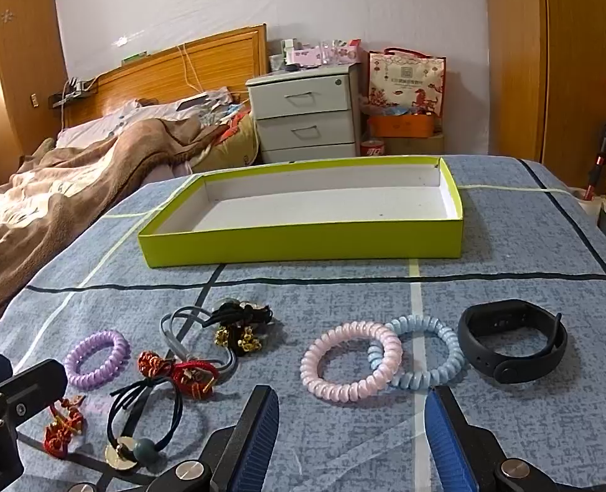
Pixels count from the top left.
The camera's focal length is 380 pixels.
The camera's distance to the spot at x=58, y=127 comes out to 79.9 inches.
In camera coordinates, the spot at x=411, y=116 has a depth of 61.4 inches.
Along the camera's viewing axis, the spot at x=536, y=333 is 7.5 inches out.
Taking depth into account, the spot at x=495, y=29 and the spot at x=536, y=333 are 62.8 inches apart.
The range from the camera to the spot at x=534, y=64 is 34.7 inches.
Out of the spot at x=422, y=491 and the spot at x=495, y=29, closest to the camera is the spot at x=422, y=491.
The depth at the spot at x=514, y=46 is 41.5 inches.
